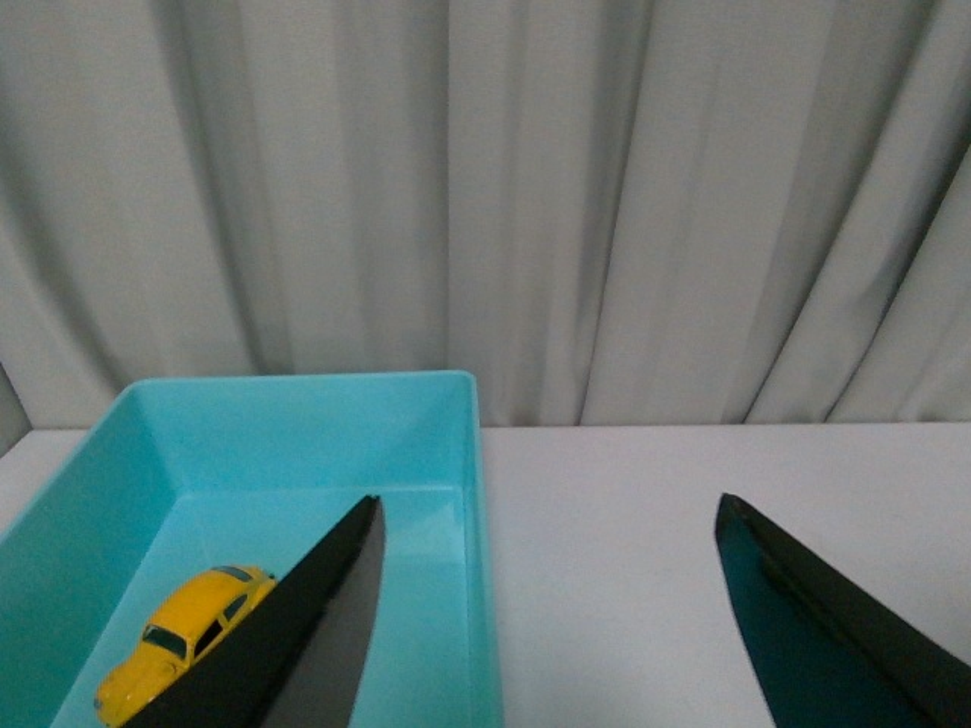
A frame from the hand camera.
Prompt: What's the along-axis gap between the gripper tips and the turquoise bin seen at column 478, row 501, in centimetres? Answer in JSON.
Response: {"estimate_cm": 16.3}

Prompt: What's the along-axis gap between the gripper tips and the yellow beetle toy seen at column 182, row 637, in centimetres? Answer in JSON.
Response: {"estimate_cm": 12.5}

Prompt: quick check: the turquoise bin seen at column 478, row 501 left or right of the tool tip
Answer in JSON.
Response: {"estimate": "left"}

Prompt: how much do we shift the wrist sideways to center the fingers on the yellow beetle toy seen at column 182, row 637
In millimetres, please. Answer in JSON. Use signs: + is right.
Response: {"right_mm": -166}

